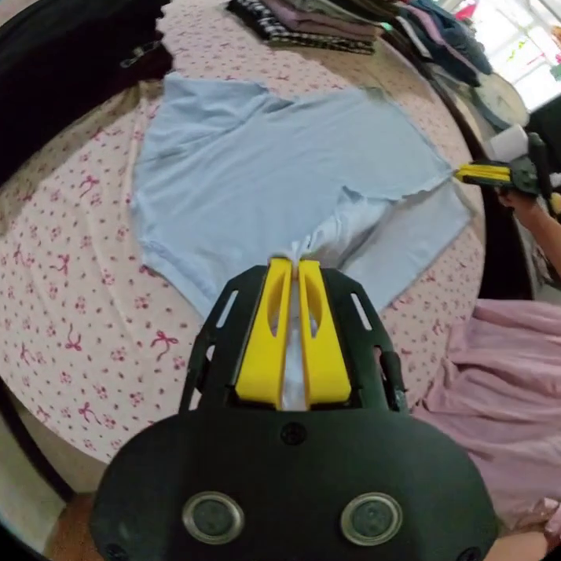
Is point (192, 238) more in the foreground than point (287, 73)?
yes
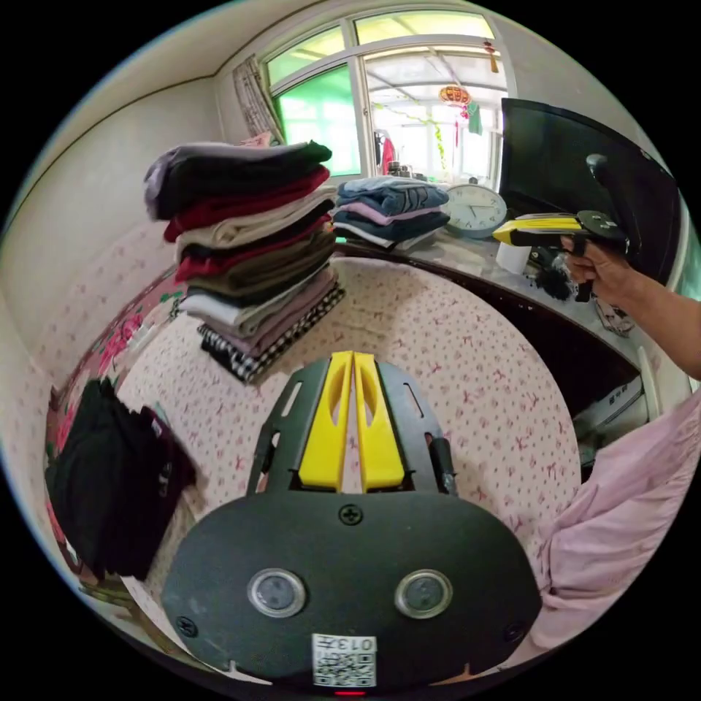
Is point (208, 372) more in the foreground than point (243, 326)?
no
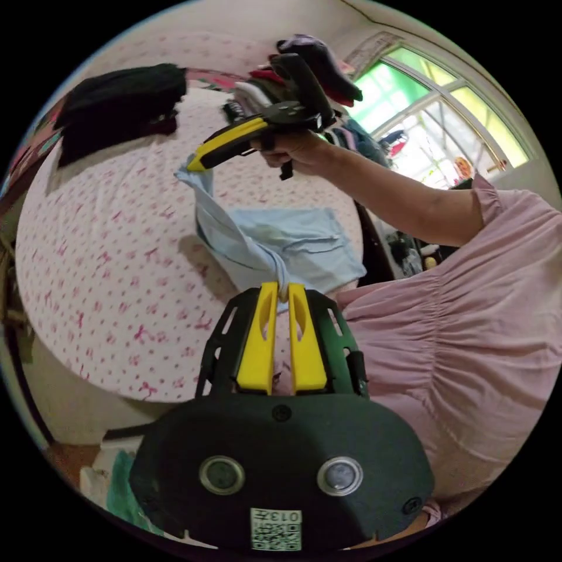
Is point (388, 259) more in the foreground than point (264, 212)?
no
